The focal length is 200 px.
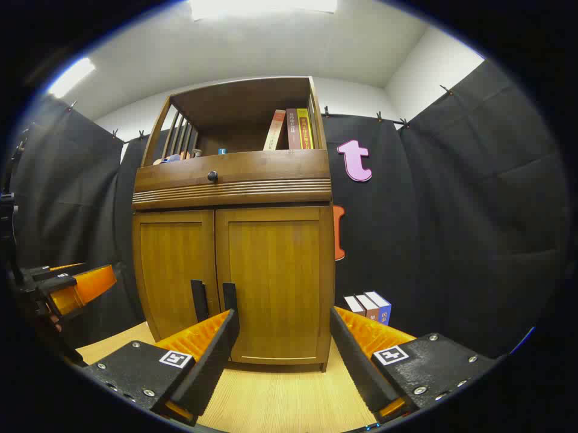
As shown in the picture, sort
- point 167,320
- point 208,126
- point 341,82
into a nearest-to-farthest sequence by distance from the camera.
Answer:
1. point 167,320
2. point 208,126
3. point 341,82

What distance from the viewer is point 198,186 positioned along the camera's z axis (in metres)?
0.462

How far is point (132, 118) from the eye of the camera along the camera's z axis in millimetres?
1087

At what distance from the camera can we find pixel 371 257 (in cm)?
94.8

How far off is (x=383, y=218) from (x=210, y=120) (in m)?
1.097

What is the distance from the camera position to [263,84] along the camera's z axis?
594 mm

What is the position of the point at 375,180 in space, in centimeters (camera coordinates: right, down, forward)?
(49.7, -23.4, 100.9)

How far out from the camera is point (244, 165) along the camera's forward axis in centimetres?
47.3

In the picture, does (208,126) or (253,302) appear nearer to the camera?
(253,302)

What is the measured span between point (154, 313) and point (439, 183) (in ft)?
4.950

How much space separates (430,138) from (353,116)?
545 millimetres

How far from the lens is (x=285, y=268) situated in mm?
439

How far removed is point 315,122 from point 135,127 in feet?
5.145

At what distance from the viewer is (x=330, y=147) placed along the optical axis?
1.030m

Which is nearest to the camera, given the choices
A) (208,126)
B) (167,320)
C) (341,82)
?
(167,320)

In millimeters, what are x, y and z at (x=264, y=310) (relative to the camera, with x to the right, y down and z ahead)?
(-60, 267, 428)

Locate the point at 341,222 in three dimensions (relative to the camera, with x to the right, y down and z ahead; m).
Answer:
(0.269, 0.032, 0.966)

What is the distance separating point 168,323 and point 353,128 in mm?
1441

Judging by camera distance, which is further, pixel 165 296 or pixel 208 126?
pixel 208 126

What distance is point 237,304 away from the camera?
15.71 inches

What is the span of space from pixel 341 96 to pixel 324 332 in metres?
1.999

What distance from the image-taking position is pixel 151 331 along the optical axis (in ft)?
1.345

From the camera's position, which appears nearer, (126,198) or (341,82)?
(126,198)
